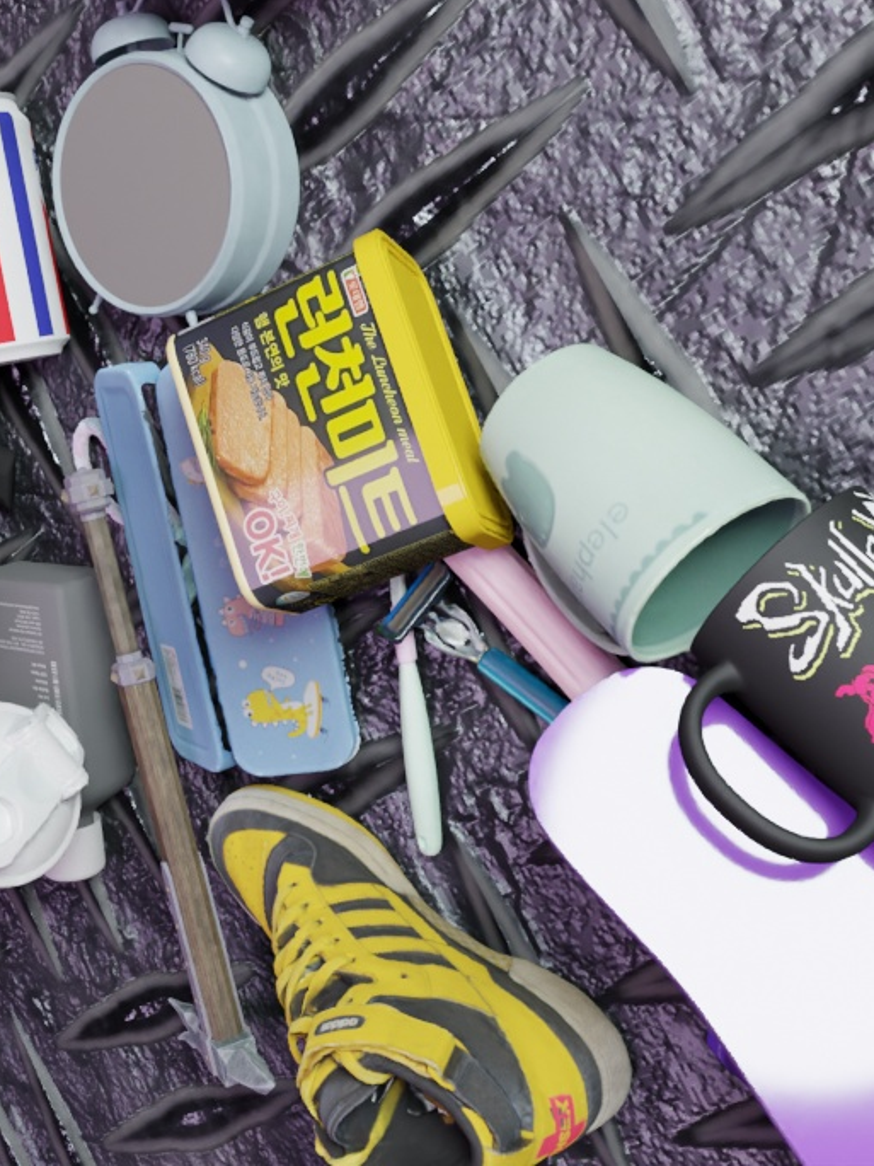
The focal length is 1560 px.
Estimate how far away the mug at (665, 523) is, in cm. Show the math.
Edge pixels: (501, 392), (727, 592)
Physical span parallel to the image plane ≈ 11.5 cm
Apparent span = √((727 - 501)² + (592 - 392)²) = 302 px
Depth = focal length · physical span / apparent span = 1560 · 11.5 / 302 = 59.4 cm
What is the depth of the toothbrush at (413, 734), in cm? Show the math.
Edge pixels: (397, 576), (431, 857)
Physical span parallel to the image plane ≈ 12.9 cm
Apparent span = √((431 - 397)² + (857 - 576)²) = 283 px
Depth = focal length · physical span / apparent span = 1560 · 12.9 / 283 = 71.1 cm
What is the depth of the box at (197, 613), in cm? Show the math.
Edge pixels: (169, 373), (257, 777)
Physical span parallel to the image plane ≈ 19.9 cm
Apparent span = √((257 - 169)² + (777 - 373)²) = 413 px
Depth = focal length · physical span / apparent span = 1560 · 19.9 / 413 = 75.2 cm
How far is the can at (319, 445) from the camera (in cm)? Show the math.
Edge pixels: (288, 280), (387, 577)
Physical span parallel to the image plane ≈ 12.9 cm
Apparent span = √((387 - 288)² + (577 - 280)²) = 313 px
Depth = focal length · physical span / apparent span = 1560 · 12.9 / 313 = 64.3 cm
